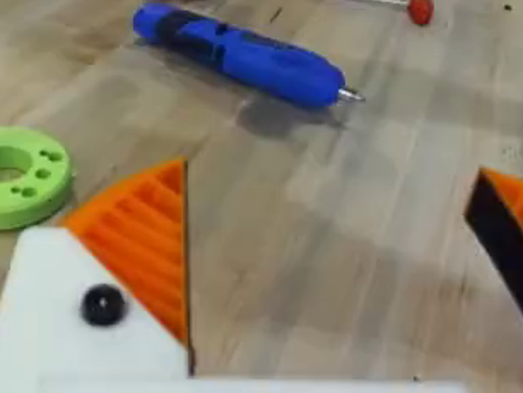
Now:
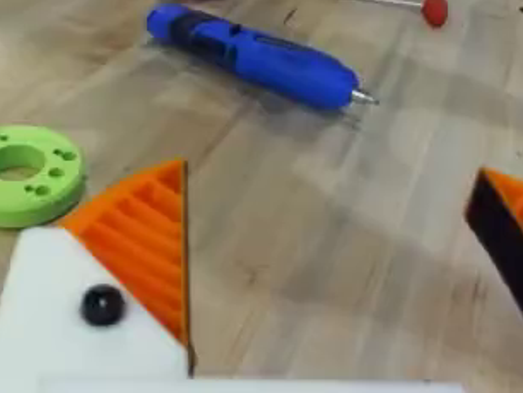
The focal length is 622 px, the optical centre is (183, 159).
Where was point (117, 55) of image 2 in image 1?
[103, 55]
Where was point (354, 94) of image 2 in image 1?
[341, 93]
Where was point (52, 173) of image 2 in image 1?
[38, 174]
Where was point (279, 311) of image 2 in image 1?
[267, 311]
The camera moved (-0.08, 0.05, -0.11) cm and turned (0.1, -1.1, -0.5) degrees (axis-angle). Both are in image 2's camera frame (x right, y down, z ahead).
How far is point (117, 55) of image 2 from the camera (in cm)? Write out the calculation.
In image 1: (103, 55)
Lens distortion: small
Corrected for the turn = (103, 55) rotated by (-0.1, 1.1, 0.5) degrees = (116, 56)
Parallax in x = 116 − 117 = -1 px, too small to triangulate
Depth ≈ 58.2 cm
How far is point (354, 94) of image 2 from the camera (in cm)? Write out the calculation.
In image 1: (341, 93)
Lens distortion: small
Corrected for the turn = (341, 93) rotated by (-0.1, 1.1, 0.5) degrees = (354, 95)
Parallax in y = 95 − 94 = 1 px, too small to triangulate
Depth ≈ 53.8 cm
